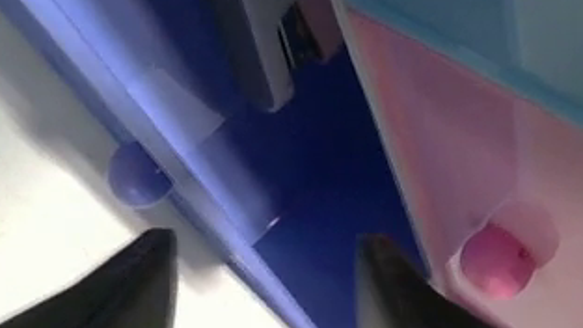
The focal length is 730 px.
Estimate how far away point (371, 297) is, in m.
0.12
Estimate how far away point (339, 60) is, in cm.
29.6
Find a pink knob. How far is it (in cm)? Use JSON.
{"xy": [496, 261], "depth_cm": 18.9}
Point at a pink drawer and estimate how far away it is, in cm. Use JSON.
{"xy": [537, 218], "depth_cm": 16.7}
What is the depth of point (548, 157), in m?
0.14
